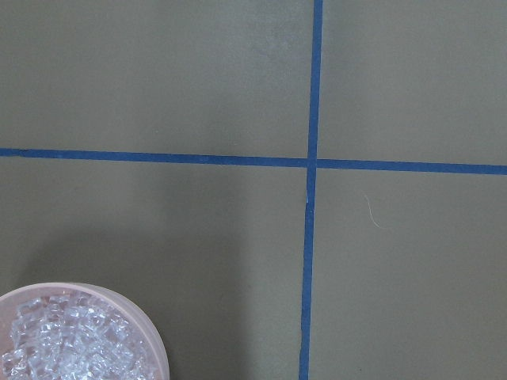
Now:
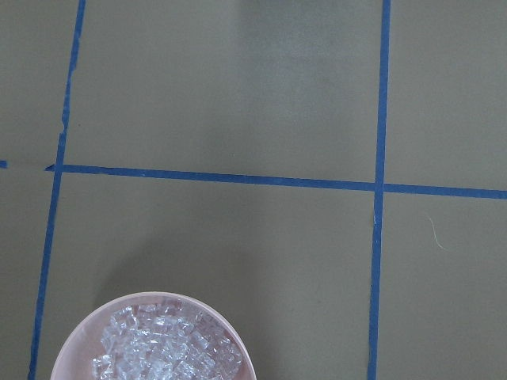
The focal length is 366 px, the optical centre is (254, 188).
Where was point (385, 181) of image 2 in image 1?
[318, 157]
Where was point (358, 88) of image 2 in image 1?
[289, 55]
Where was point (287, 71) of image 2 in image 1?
[212, 38]
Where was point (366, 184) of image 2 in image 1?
[298, 160]
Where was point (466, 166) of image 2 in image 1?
[404, 138]
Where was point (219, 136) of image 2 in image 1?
[140, 112]
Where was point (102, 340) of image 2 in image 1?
[11, 334]
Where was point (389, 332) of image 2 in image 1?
[322, 316]
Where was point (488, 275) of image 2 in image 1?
[426, 254]
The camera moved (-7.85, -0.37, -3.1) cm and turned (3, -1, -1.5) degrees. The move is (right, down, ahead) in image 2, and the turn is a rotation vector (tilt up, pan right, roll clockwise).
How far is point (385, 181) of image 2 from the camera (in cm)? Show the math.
Match in image 1: (318, 157)
Lens distortion: small
Without the rotation = (318, 157) rotated by (-3, 1, 1.5) degrees = (325, 178)
Disparity in x = 325 - 385 = -60 px
Pixels from centre = 325 - 254 = 71 px
Depth = (focal length * move right - pixels from centre * move ahead) / disparity = (366 * (-7.85) - 71 * (-3.1)) / (-60) = (-2873.1 - (-220.1)) / (-60) = -2653 / (-60) = 44.2 cm
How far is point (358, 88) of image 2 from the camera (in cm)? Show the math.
Match in image 1: (289, 55)
Lens distortion: small
Without the rotation = (289, 55) rotated by (-3, 1, 1.5) degrees = (298, 77)
Disparity in x = 298 - 358 = -60 px
Pixels from centre = 298 - 254 = 44 px
Depth = (focal length * move right - pixels from centre * move ahead) / disparity = (366 * (-7.85) - 44 * (-3.1)) / (-60) = (-2873.1 - (-136.4)) / (-60) = -2736.7 / (-60) = 45.6 cm
